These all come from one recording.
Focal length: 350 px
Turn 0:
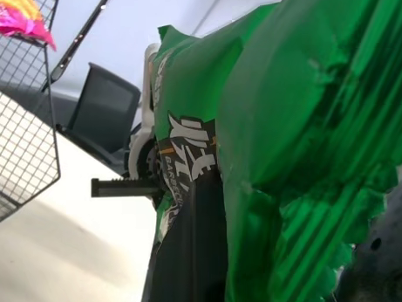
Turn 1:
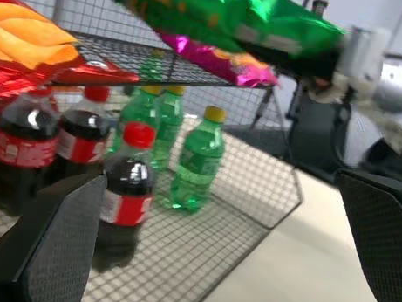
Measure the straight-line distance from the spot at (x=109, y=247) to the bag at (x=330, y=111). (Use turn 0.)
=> 50.1 centimeters or so.
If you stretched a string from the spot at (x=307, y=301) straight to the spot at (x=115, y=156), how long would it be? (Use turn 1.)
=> I get 28.2 centimeters.
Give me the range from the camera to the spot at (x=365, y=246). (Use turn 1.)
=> Looks like 8.7 centimeters.
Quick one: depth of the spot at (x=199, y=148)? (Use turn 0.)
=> Estimated at 10.4 centimeters.
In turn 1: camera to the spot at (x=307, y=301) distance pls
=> About 40.5 centimeters.
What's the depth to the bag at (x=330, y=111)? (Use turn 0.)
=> It's about 5.2 centimeters away.
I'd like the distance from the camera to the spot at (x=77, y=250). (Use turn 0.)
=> The depth is 45.0 centimeters.
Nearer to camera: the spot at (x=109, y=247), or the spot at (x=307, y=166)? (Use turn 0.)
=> That would be the spot at (x=307, y=166).
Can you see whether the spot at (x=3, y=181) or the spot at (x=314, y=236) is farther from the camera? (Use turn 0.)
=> the spot at (x=3, y=181)
